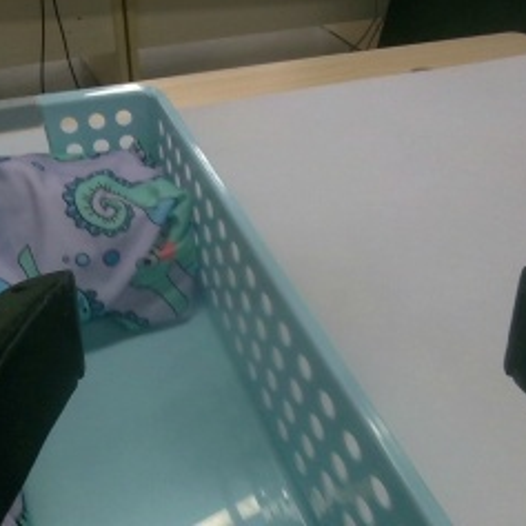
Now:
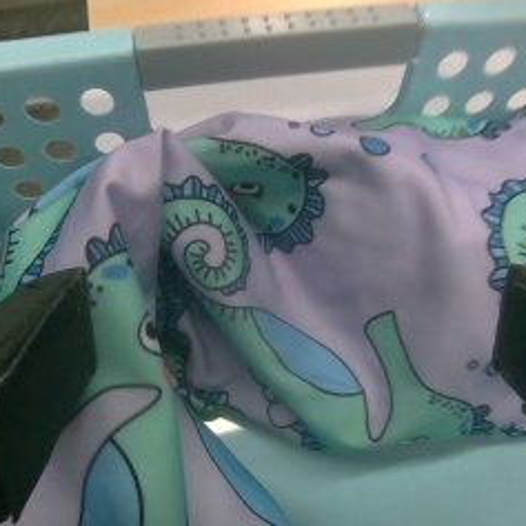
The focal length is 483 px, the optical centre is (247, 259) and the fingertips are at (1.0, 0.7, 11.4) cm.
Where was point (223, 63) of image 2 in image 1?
out of view
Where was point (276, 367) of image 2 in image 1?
out of view
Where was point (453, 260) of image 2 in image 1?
[43, 206]
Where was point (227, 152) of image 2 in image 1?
out of view
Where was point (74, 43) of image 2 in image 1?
out of view
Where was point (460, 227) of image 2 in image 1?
[47, 190]
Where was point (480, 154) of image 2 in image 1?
[84, 165]
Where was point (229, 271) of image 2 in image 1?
out of view
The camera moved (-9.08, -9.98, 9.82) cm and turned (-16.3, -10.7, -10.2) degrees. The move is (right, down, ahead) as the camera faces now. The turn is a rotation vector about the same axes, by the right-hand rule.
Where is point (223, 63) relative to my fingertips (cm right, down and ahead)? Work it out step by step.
Same point in image 1: out of view, so can't triangulate
Depth by eye: about 13.3 cm
Right of the camera = (x - centre x) * depth / focal length = (223 - 247) * 13.3 / 483 = -0.7 cm
Down from the camera = (y - centre y) * depth / focal length = (63 - 259) * 13.3 / 483 = -5.4 cm
Offset = (right, down, depth) - fingertips = (-0.7, -5.4, 13.3) - (1.0, 0.7, 11.4) = (-1.7, -6.1, 1.9) cm
Is that point where the fingertips would close? no
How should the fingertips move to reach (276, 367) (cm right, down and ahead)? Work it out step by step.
Same point in image 1: out of view, so can't triangulate
Depth by eye: about 13.0 cm
Right of the camera = (x - centre x) * depth / focal length = (276 - 247) * 13.0 / 483 = 0.8 cm
Down from the camera = (y - centre y) * depth / focal length = (367 - 259) * 13.0 / 483 = 2.9 cm
Offset = (right, down, depth) - fingertips = (0.8, 2.9, 13.0) - (1.0, 0.7, 11.4) = (-0.2, 2.2, 1.6) cm
Is that point where the fingertips would close? no
